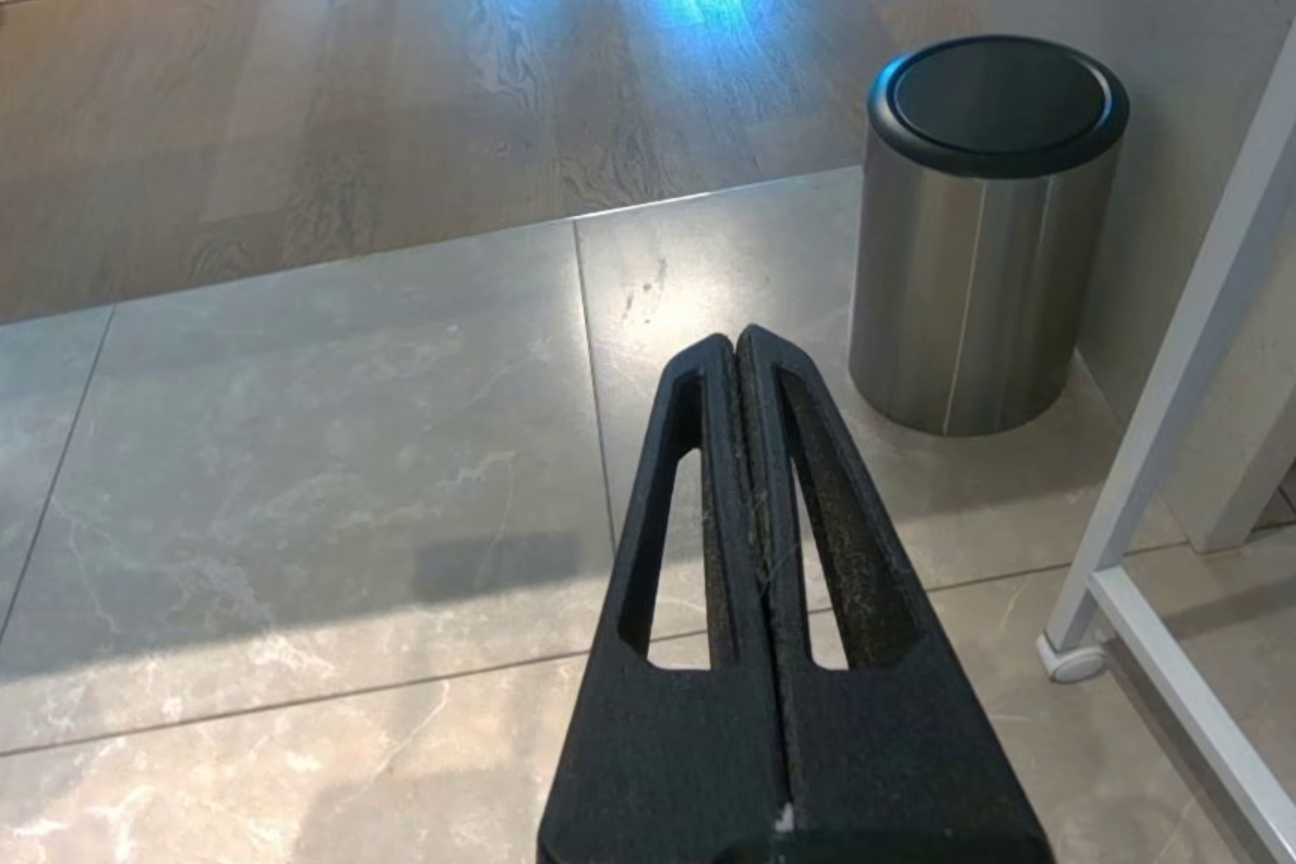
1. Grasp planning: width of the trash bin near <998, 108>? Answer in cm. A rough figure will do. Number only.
19
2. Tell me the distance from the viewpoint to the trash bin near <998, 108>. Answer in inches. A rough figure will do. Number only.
30
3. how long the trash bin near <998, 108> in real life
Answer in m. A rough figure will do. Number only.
0.36
